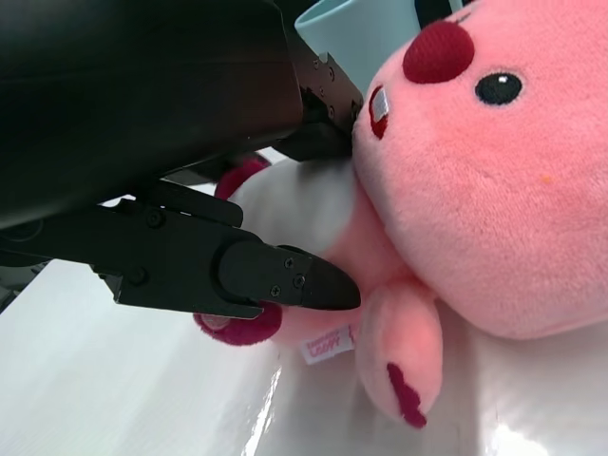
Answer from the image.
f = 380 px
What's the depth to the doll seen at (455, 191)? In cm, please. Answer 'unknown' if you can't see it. 9.6 centimeters
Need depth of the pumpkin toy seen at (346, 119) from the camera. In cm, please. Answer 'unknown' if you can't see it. unknown
